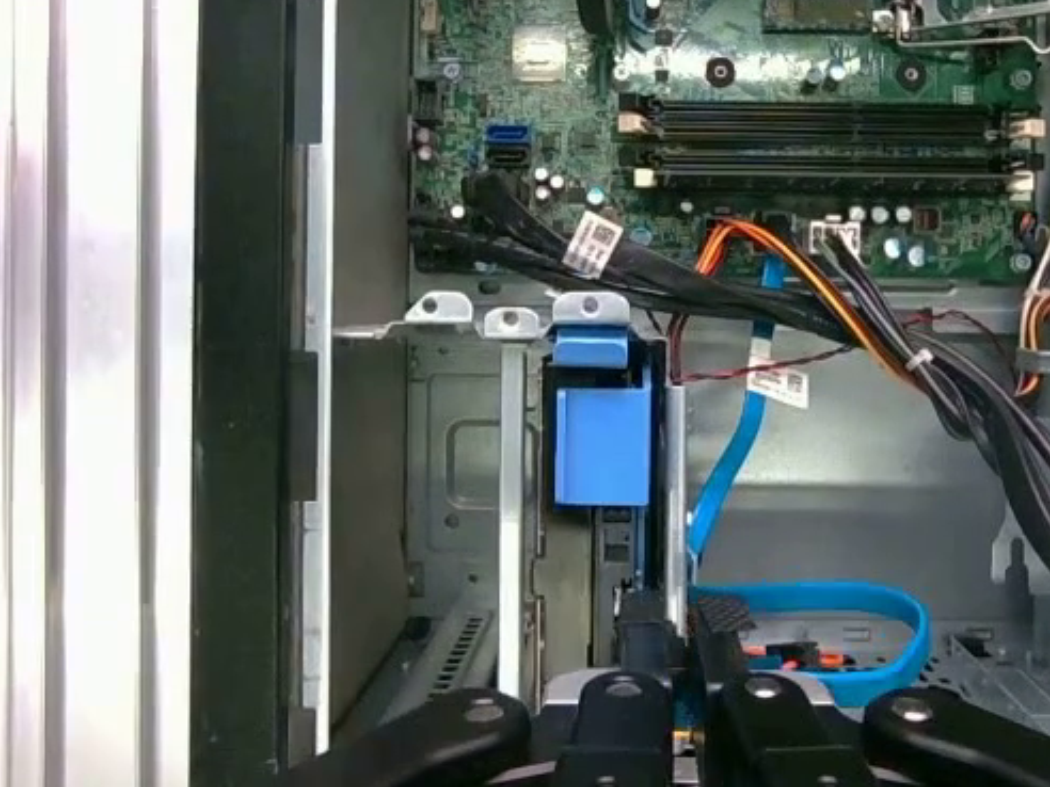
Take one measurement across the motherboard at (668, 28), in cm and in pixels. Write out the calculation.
True size ≈ 22.3 cm
Edge pixels: (418, 25), (996, 33)
Size in pixels = sqrt((996 - 418)^2 + (33 - 25)^2) = 578 px
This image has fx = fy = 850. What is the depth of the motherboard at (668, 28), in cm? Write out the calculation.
Distance = focal length * true size / size in pixels = 850 * 22.3 / 578 = 32.8 cm
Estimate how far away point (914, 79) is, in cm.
33.0
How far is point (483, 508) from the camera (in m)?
0.34
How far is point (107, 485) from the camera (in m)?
0.35
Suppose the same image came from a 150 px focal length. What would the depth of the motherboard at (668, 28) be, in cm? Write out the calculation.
Distance = focal length * true size / size in pixels = 150 * 22.3 / 578 = 5.8 cm
